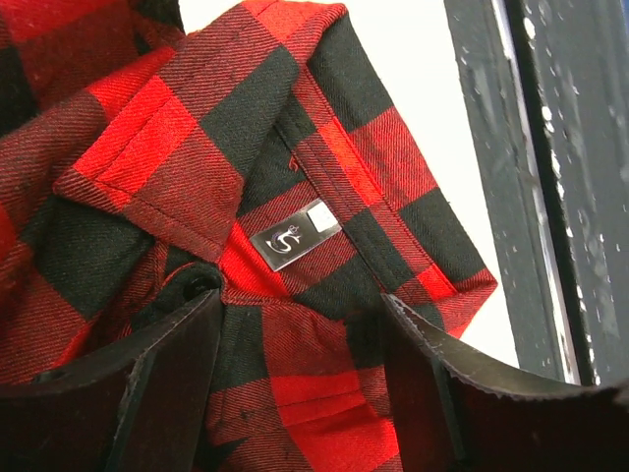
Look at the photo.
So how far away from us is the surface at (183, 306) in this picture? Measure in inches. Write numbers in words. -> Five inches
Which of the surface at (481, 361) or the surface at (520, 139) is the shorter distance from the camera? -> The surface at (481, 361)
In terms of distance to the camera, which is greater: the surface at (79, 282) or the surface at (404, 202)? -> The surface at (404, 202)
What's the depth of the surface at (200, 271) in this frame? Measure in inches. Write numbers in words. -> Five inches
Does the surface at (41, 97) lie beyond 4 inches of the camera? Reply YES or NO. -> YES
